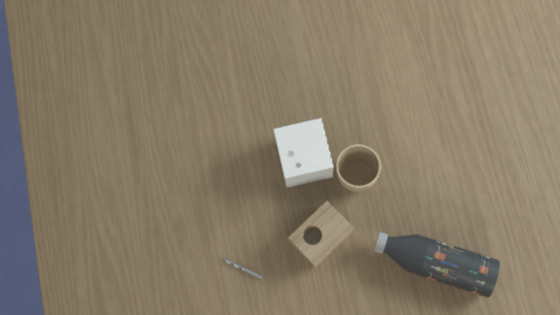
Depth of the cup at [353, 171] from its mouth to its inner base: 6.2 centimetres
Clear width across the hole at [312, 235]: 2.9 centimetres
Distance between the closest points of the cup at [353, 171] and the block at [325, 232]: 3.4 centimetres
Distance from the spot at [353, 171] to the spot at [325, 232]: 11.7 centimetres
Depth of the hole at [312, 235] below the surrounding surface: 2.4 centimetres
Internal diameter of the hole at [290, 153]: 1.1 centimetres
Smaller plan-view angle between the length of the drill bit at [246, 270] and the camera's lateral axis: 26 degrees
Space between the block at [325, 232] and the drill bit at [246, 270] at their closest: 6.5 centimetres
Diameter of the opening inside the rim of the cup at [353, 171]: 6.1 centimetres
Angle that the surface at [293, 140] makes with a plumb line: 90 degrees
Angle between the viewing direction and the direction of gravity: 14 degrees
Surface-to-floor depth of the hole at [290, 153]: 0.3 centimetres
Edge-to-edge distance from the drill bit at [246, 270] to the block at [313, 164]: 13.9 centimetres
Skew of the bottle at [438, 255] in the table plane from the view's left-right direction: 18 degrees
